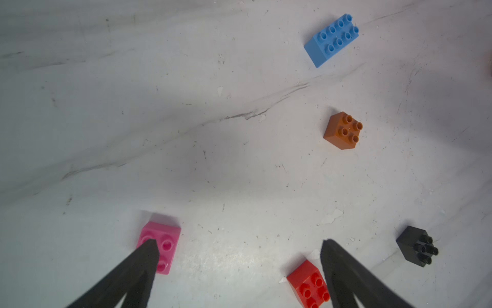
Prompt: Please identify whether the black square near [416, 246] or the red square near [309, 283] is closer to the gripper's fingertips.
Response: the red square

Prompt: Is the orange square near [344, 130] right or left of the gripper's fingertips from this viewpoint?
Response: right

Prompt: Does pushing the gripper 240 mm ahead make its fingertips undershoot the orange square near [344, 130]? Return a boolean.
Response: false

